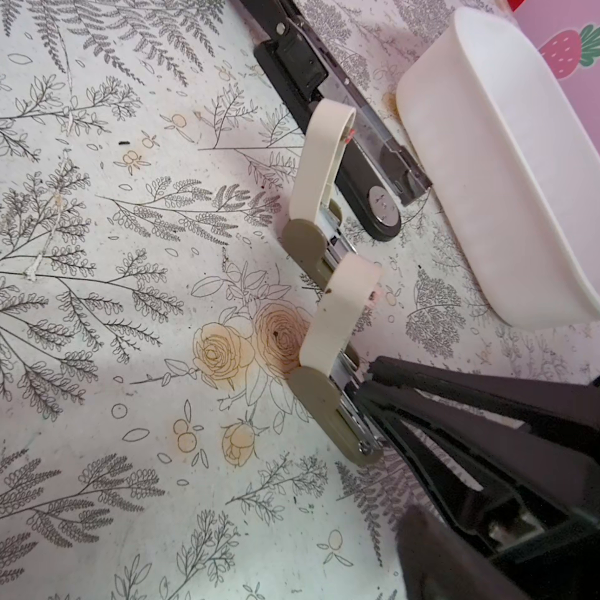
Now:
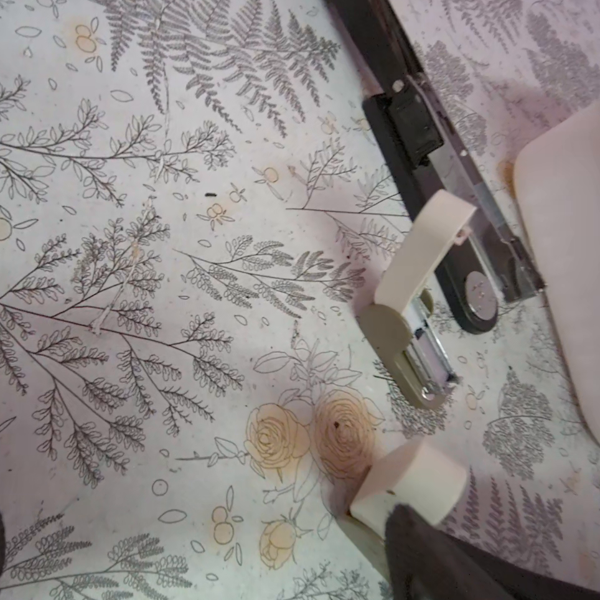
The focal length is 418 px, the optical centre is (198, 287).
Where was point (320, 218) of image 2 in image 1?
[231, 155]
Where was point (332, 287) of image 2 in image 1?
[252, 214]
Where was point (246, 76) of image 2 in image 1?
[140, 33]
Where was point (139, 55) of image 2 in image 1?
[31, 20]
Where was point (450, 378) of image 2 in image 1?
hidden
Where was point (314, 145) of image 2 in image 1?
[215, 91]
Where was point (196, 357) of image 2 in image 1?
[135, 290]
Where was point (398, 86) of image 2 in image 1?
[281, 29]
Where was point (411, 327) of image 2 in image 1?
[326, 235]
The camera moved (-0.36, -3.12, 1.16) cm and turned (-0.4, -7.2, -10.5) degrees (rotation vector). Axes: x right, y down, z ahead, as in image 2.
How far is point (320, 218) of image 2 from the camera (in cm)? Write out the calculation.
In image 1: (231, 155)
Lens distortion: small, but non-square pixels can throw off triangulation
Depth ≈ 22.9 cm
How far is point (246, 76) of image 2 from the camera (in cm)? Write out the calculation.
In image 1: (140, 33)
Lens distortion: small, but non-square pixels can throw off triangulation
Depth ≈ 23.1 cm
